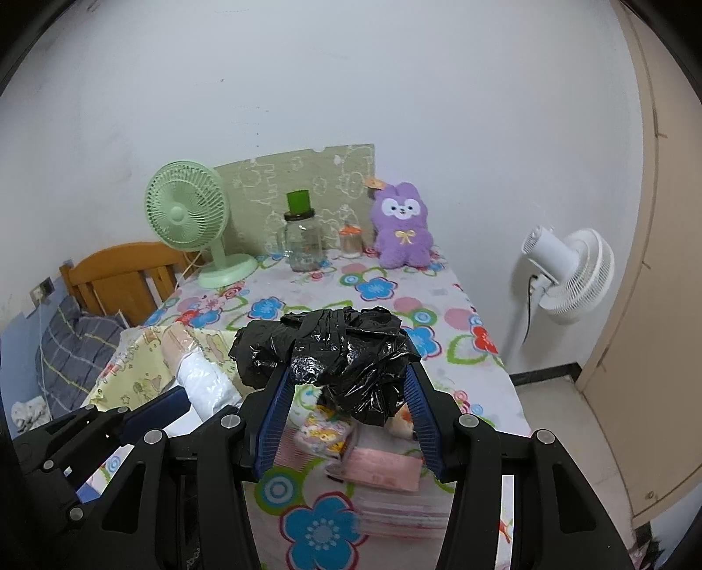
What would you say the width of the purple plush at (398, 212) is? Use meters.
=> 0.119 m.
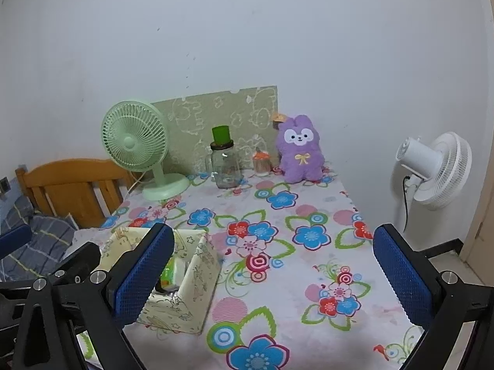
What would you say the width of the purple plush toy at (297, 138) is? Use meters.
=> 0.122 m.
